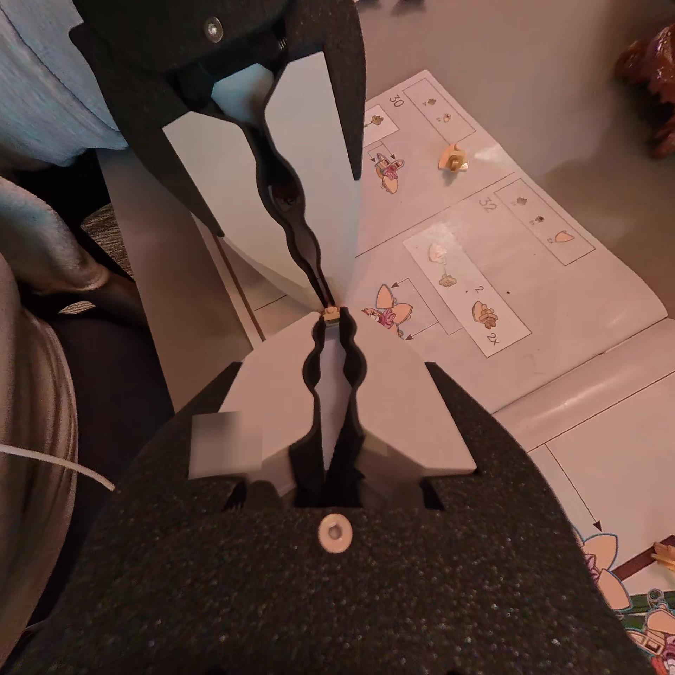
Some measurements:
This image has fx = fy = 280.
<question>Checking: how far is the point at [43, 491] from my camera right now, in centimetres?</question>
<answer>16.8cm or so.</answer>
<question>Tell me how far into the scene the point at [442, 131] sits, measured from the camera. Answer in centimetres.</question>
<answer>Maybe 17.2cm.</answer>
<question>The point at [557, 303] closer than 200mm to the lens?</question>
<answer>Yes</answer>
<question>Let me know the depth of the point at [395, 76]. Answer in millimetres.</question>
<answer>Its depth is about 190mm.</answer>
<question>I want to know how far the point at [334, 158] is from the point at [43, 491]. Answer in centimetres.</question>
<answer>I get 24.3cm.</answer>
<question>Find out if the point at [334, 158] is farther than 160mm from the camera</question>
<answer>No</answer>
